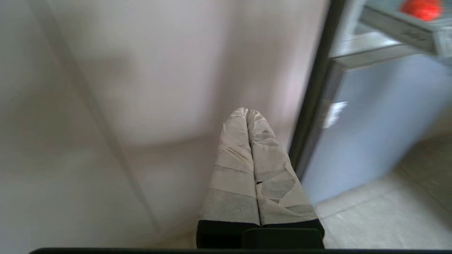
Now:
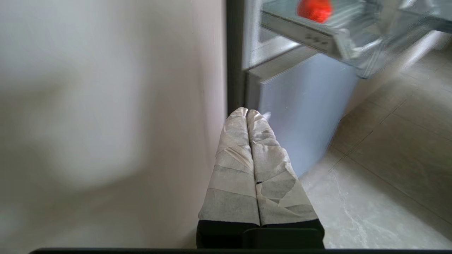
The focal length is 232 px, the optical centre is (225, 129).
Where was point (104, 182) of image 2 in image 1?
[194, 125]
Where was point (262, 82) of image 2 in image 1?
[346, 69]
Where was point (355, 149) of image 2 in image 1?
[429, 177]
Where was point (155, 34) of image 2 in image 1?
[268, 10]
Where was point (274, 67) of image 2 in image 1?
[362, 60]
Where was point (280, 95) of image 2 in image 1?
[360, 88]
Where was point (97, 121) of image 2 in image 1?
[206, 71]
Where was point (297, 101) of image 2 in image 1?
[375, 100]
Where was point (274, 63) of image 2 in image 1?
[361, 57]
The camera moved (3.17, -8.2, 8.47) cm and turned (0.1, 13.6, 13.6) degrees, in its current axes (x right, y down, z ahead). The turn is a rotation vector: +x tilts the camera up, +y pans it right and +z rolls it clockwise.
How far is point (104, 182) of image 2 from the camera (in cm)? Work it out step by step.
Same point in image 1: (194, 125)
Lens distortion: small
With the camera's turn undone = (194, 125) rotated by (-0.1, -13.6, -13.6) degrees = (135, 140)
Parallax in y = 140 - 182 = -42 px
Pixels from centre = 140 - 129 = 11 px
Depth = (focal length * move down - pixels from centre * move ahead) / parallax = (232 * (-8.2) - 11 * 8.47) / (-42) = (-1902.4 - 93.17) / (-42) = -1995.57 / (-42) = 47.5 cm
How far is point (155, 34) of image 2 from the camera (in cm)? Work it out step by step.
Same point in image 1: (268, 10)
Lens distortion: small
With the camera's turn undone = (268, 10) rotated by (-0.1, -13.6, -13.6) degrees = (184, 10)
Parallax in x = 184 - 155 = 29 px
Pixels from centre = 184 - 225 = -41 px
Depth = (focal length * move right - pixels from centre * move ahead) / parallax = (232 * 3.17 - (-41) * 8.47) / 29 = (735.44 - (-347.27)) / 29 = 1082.71 / 29 = 37.3 cm
